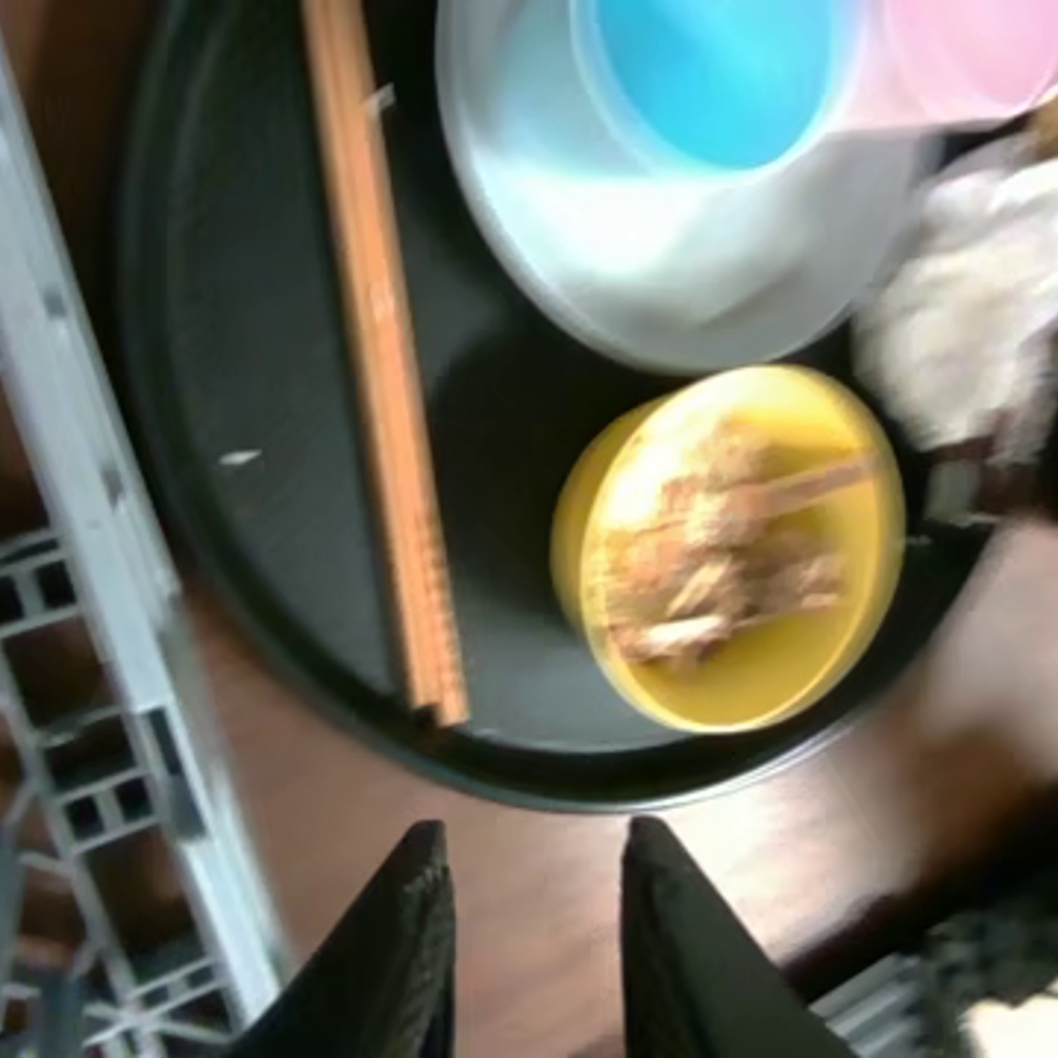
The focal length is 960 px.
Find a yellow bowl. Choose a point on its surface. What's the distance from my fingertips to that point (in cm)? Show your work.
Where the fingertips would meet: pixel (536, 869), depth ≈ 9.5 cm
Yellow bowl: pixel (783, 662), depth ≈ 34.7 cm
Forward = object depth − fingertip depth = 34.7 − 9.5 = 25.2 cm
Right of the fingertips ≈ 8.7 cm
Down from the fingertips ≈ 1.4 cm
Straight-line distance = √(forward² + right² + down²) = √(25.2² + 8.7² + 1.4²) = 26.7 cm
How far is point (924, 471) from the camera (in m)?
0.398
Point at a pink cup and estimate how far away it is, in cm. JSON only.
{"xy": [965, 60], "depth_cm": 27.3}
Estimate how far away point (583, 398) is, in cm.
32.9
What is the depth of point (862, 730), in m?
0.417
